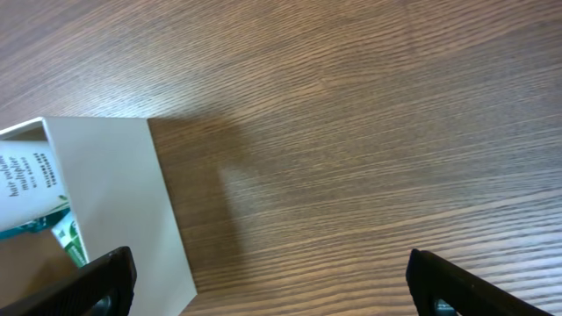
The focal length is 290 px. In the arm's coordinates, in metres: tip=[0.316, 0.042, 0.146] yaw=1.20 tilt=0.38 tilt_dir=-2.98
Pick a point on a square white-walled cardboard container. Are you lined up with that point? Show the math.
Square white-walled cardboard container: at (102, 147)
Where the gripper would land: (315, 178)
Offset right in the picture ≈ -0.159 m
Offset up in the picture ≈ 0.028 m
Picture right, in the arm's axes = (cos(yaw), sin(yaw)) = (cos(1.20), sin(1.20)) = (0.362, 0.932)
Picture up, in the arm's axes = (-sin(yaw), cos(yaw)) = (-0.932, 0.362)
Move = offset right * picture right + offset up * picture up = -0.159 * (0.362, 0.932) + 0.028 * (-0.932, 0.362) = (-0.084, -0.138) m
New position = tip + move = (0.316, 0.042) + (-0.084, -0.138) = (0.232, -0.096) m
Distance to move = sqrt((-0.084)^2 + (-0.138)^2) = 0.162 m
Lined up (within 0.02 m)? 0.162 >= 0.02, so no
